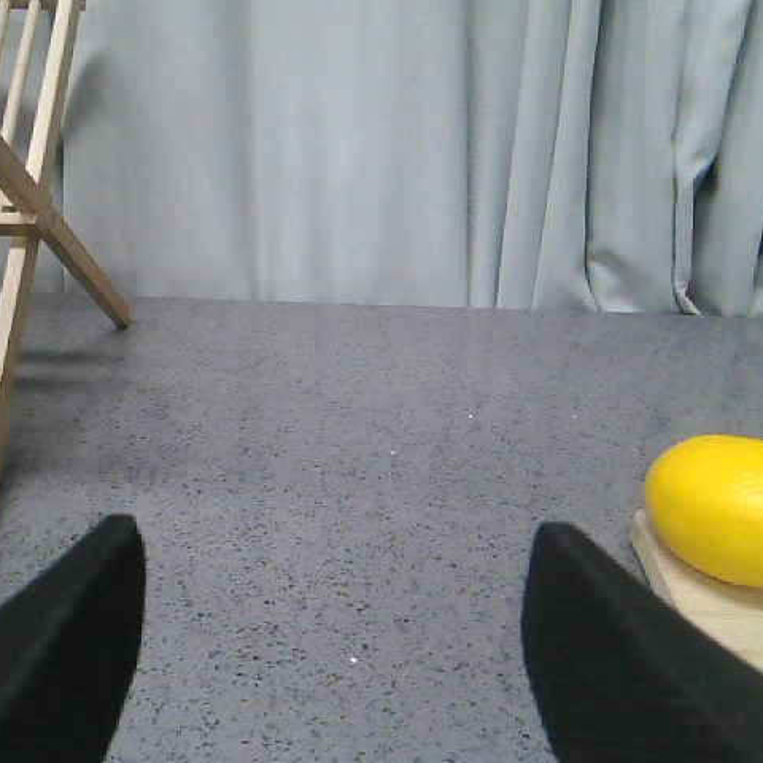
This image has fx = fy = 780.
The gap from the gripper tips to the yellow lemon is around 28.3 centimeters.
